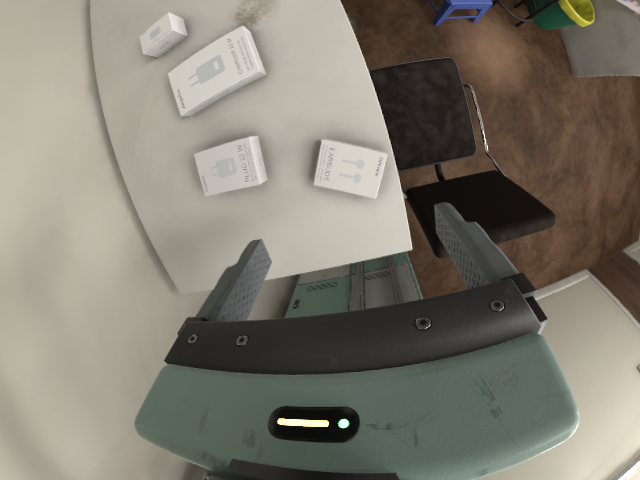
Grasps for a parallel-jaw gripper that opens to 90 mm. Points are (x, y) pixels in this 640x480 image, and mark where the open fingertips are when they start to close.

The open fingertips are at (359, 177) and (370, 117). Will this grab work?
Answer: No

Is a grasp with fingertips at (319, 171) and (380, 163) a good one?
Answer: No

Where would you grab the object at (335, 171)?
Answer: [[343, 196], [356, 137]]

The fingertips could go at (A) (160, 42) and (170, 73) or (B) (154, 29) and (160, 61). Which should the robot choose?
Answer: B

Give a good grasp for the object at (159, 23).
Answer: [[152, 58], [185, 19]]

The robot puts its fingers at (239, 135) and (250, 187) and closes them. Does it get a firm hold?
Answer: Yes

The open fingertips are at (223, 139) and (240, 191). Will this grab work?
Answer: Yes

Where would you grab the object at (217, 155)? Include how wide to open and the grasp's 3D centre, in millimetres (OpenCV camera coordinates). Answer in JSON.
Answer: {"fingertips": [[226, 137], [239, 192]], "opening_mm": 90, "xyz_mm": [-136, -116, 353]}

